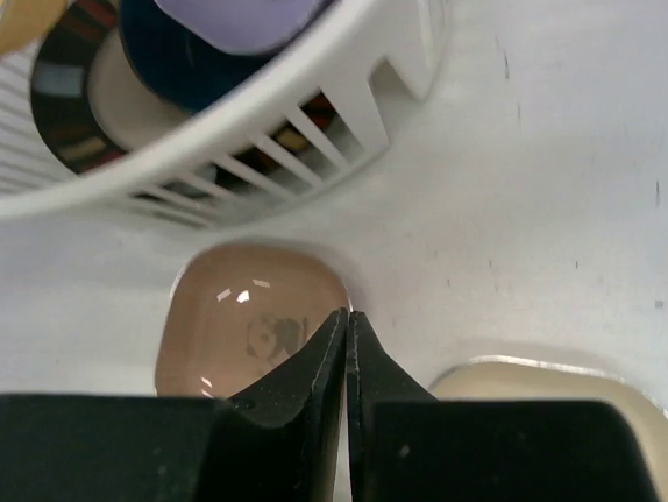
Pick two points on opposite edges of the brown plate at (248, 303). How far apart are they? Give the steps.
Actual size ~ 14.1 cm
Opposite edges: (156, 371), (310, 256)
Apparent size = sqrt((310 - 156)**2 + (371 - 256)**2) = 192 px
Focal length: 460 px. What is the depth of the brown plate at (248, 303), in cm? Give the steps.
Distance from the camera = focal length * actual size / apparent size = 460 * 14.1 / 192 = 33.8 cm
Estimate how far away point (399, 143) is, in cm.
33.7
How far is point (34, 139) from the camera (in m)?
0.383
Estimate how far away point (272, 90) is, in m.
0.192
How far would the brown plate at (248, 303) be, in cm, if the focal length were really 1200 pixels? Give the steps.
Distance from the camera = focal length * actual size / apparent size = 1200 * 14.1 / 192 = 88.1 cm
